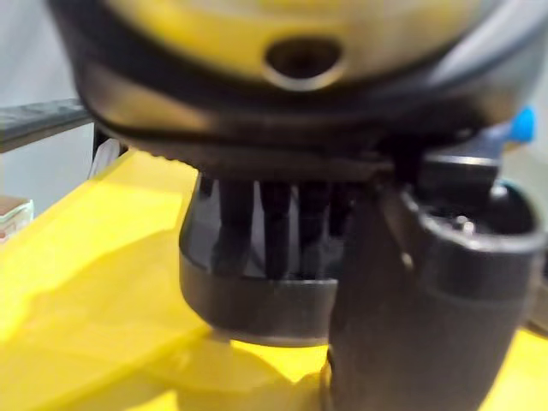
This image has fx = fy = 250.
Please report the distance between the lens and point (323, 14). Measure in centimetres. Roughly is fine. 4 centimetres
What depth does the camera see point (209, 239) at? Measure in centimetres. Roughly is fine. 10 centimetres
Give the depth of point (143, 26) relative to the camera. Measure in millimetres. 40 millimetres
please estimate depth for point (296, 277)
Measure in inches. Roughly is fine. 3 inches
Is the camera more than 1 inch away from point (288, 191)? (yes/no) yes
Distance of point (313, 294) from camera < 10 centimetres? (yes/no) yes
